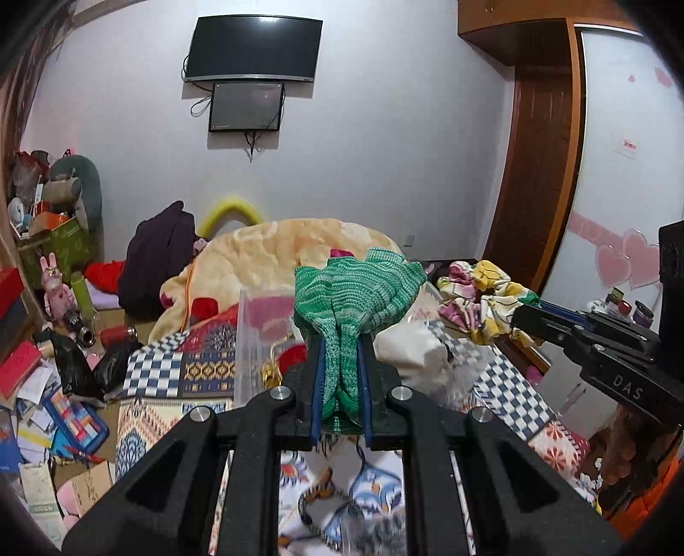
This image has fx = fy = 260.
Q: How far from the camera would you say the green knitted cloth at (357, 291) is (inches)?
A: Somewhere near 5.0 inches.
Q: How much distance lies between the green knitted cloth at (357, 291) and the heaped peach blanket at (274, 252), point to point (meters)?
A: Just about 0.699 meters.
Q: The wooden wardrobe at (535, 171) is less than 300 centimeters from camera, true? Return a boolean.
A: true
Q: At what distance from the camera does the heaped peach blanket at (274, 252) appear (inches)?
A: Its depth is about 31.0 inches.
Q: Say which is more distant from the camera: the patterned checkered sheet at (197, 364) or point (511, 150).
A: That's point (511, 150).
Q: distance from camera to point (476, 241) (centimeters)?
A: It's about 229.2 centimeters away.
